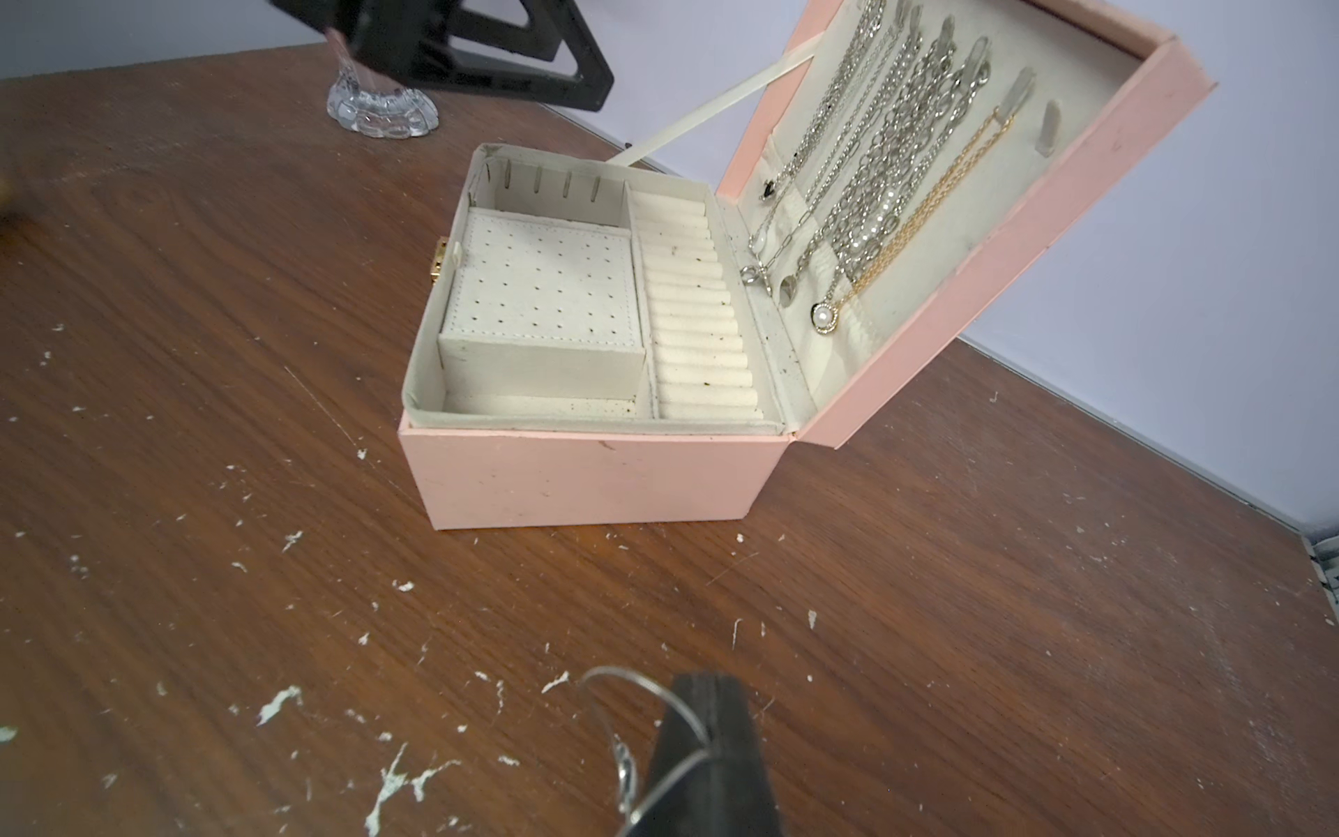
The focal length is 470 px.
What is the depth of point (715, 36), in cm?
48.7
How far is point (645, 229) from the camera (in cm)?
34.7
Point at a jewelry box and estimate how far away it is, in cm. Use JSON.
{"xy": [621, 376], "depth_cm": 26.4}
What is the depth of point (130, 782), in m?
0.17
